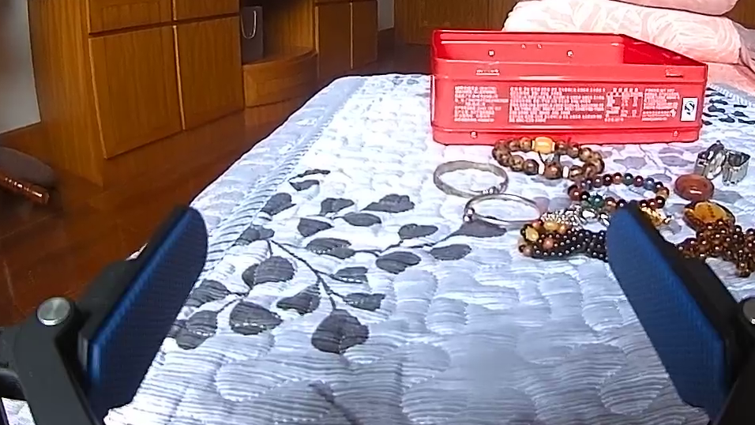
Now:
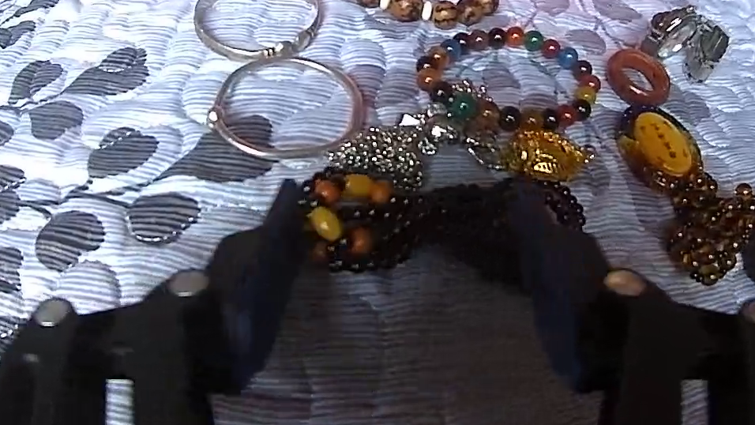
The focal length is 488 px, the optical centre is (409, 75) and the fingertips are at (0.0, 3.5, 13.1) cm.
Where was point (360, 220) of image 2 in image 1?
[551, 238]
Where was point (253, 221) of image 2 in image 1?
[501, 250]
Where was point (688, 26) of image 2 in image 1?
[719, 154]
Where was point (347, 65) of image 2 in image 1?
[529, 197]
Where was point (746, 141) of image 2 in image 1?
out of view
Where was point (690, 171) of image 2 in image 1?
[727, 215]
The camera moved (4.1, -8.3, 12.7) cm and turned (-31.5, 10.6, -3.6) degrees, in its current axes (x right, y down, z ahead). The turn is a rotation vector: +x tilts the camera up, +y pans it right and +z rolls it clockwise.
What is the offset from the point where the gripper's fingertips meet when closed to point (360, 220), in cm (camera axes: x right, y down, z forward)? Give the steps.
Same point in image 1: (551, 238)
Lens distortion: too large to triangulate
Estimated depth ≈ 11.1 cm
Right of the camera = (x - centre x) · depth / focal length = (360 - 409) · 11.1 / 488 = -1.1 cm
Down from the camera = (y - centre y) · depth / focal length = (220 - 75) · 11.1 / 488 = 3.3 cm
Offset = (right, down, depth) - fingertips = (-1.1, 3.3, 11.1) - (0.0, 3.5, 13.1) = (-1.1, -0.2, -2.0) cm
Between the fingers? yes
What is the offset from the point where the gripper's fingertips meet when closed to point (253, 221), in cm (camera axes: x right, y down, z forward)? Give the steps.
Same point in image 1: (501, 250)
Lens distortion: small
Without the rotation = (501, 250) rotated by (31.5, -10.6, 3.6) degrees = (404, -26)
Shift in y = -26 - 221 = -247 px
Pixels from centre = -26 - 75 = -101 px
Depth = (focal length · move down - pixels from centre · move ahead) / shift = (488 · (-8.3) - (-101) · 12.7) / (-247) = (-4050.4 - (-1282.7)) / (-247) = -2767.7 / (-247) = 11.2 cm
Right of the camera ≈ -3.9 cm
Down from the camera ≈ 3.6 cm
Offset = (right, down, depth) - fingertips = (-3.9, 3.6, 11.2) - (0.0, 3.5, 13.1) = (-3.9, 0.1, -1.9) cm
Between the fingers? maybe
